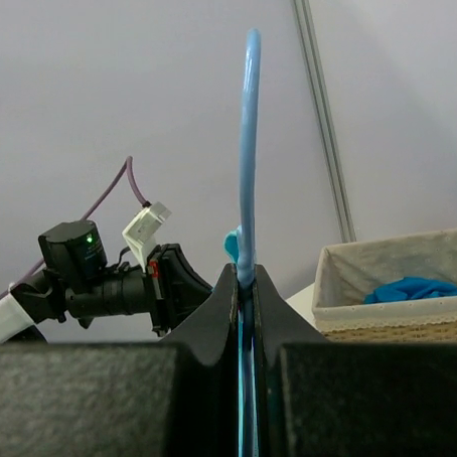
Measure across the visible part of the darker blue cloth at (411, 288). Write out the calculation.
Real size ≈ 16.6 cm
Opposite edges: (372, 292), (453, 284)
Size in pixels = √((453 − 372)² + (292 − 284)²) = 81 px
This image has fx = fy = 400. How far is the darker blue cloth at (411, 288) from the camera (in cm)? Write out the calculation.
Distance from the camera = focal length × real size ÷ size in pixels = 400 × 16.6 ÷ 81 = 82.0 cm
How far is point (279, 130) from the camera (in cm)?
102.9
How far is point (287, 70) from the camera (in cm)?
100.8
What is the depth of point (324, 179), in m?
1.13
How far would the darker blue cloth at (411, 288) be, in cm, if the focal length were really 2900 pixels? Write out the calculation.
Distance from the camera = focal length × real size ÷ size in pixels = 2900 × 16.6 ÷ 81 = 594.3 cm
